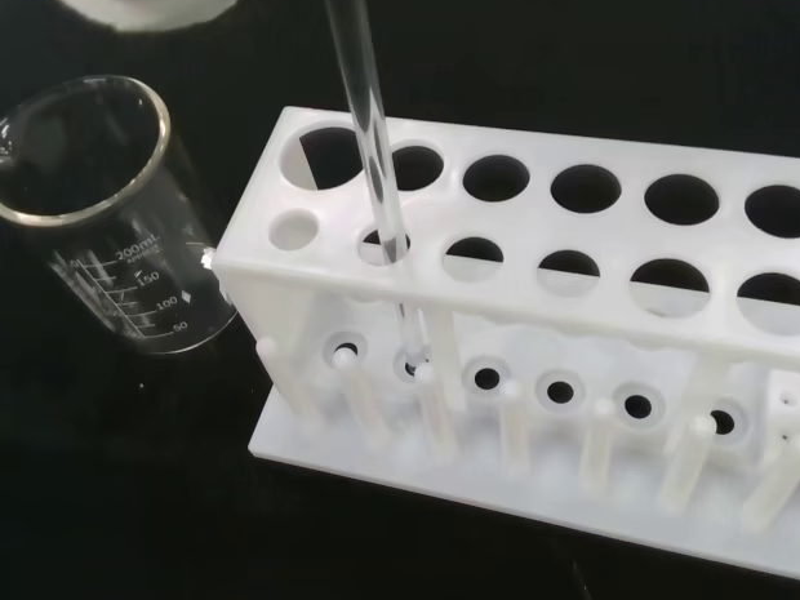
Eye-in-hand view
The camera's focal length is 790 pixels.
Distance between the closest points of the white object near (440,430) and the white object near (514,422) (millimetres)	17
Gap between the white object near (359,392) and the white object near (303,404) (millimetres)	17
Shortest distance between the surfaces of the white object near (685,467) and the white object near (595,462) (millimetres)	17
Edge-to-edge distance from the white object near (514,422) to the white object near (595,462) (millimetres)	17
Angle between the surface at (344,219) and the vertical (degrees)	89
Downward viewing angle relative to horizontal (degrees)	57
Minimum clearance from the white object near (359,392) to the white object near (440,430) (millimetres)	18
